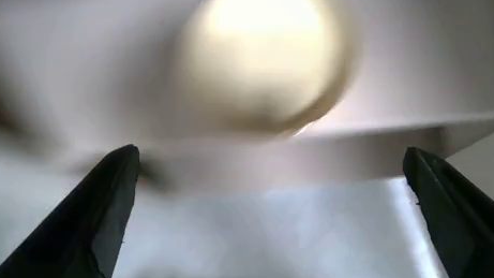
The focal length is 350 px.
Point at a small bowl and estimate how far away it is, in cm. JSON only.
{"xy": [266, 53], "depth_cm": 29.1}
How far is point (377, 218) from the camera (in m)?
0.668
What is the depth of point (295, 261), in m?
0.682
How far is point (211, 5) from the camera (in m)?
0.307
